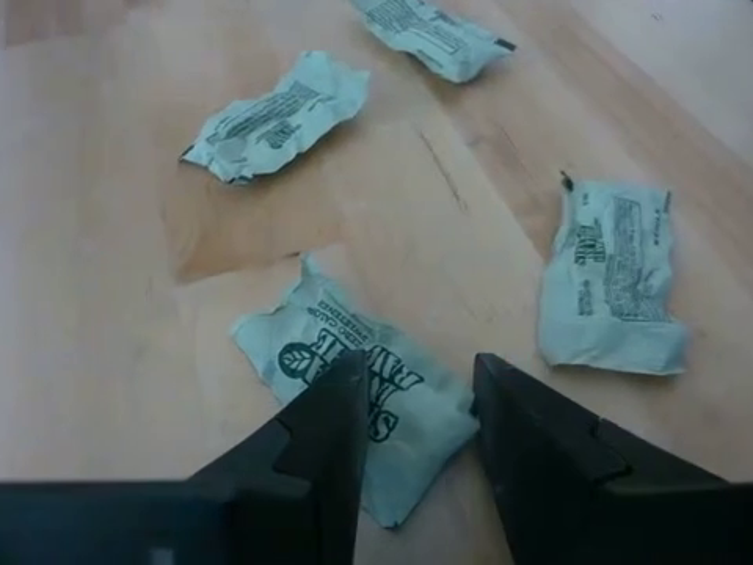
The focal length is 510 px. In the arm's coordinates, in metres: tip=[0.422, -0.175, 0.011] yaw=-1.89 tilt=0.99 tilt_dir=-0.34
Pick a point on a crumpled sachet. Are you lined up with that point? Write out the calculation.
Crumpled sachet: pixel (405, 424)
Going straight down, the gripper lands at: (421, 375)
Offset right in the image ≈ -0.004 m
Offset up in the image ≈ -0.011 m
Image right, in the arm's axes = (cos(yaw), sin(yaw)) = (cos(-1.89), sin(-1.89)) = (-0.314, -0.949)
Image up, in the arm's axes = (-sin(yaw), cos(yaw)) = (0.949, -0.314)
Move = offset right × image right + offset up × image up = -0.004 × (-0.314, -0.949) + (-0.011) × (0.949, -0.314) = (-0.009, 0.007) m
New position = tip + move = (0.422, -0.175) + (-0.009, 0.007) = (0.413, -0.168) m
Distance to move = √((-0.009)² + 0.007²) = 0.011 m
Lined up (within 0.02 m)? 0.011 < 0.02, so yes
